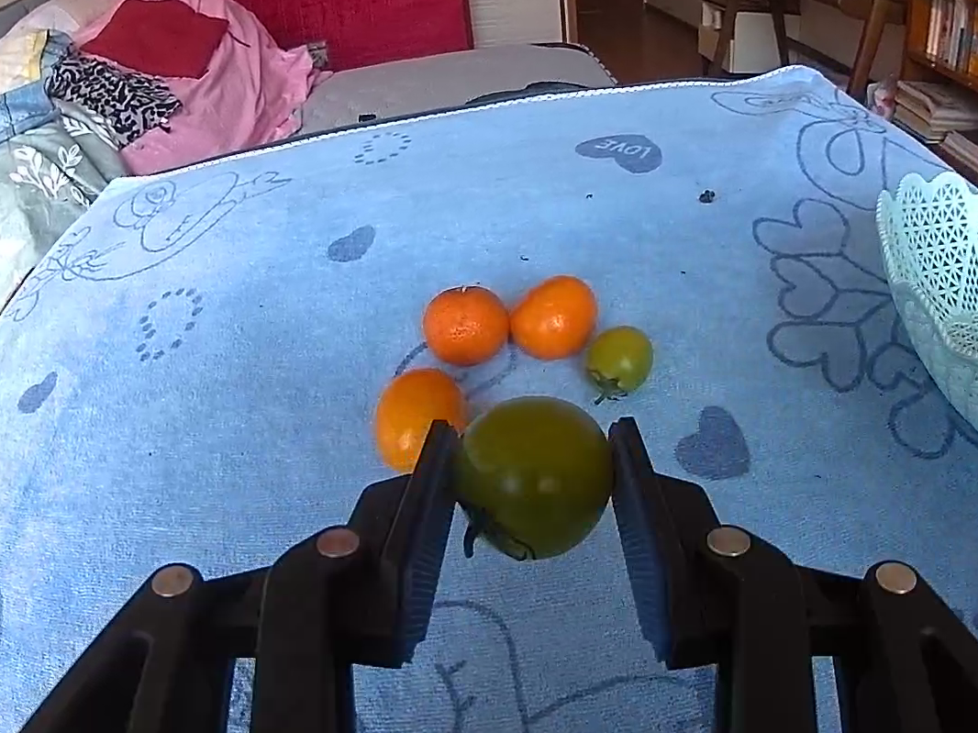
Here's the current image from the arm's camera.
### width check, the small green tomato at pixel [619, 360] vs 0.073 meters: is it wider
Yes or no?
No

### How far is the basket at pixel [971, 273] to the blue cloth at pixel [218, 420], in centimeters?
Approximately 40.4 centimeters

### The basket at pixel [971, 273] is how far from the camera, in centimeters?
Approximately 25.0 centimeters

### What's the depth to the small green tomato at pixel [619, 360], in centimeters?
Approximately 22.8 centimeters

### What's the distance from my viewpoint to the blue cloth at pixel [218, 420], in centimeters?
Approximately 23.4 centimeters

